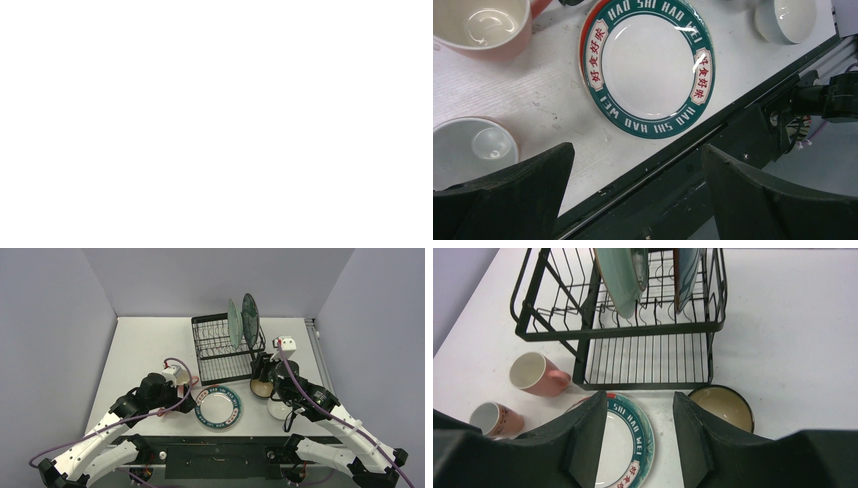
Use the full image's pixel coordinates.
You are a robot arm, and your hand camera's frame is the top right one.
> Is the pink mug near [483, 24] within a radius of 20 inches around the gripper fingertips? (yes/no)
Yes.
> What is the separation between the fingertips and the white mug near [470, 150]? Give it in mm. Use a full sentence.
From the fingertips, the distance to the white mug near [470, 150] comes to 214 millimeters.
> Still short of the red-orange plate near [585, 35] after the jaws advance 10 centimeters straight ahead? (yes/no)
Yes.
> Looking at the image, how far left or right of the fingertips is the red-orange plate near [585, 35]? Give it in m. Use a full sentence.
To be in line with the red-orange plate near [585, 35], the fingertips should slide 0.069 meters to the left.
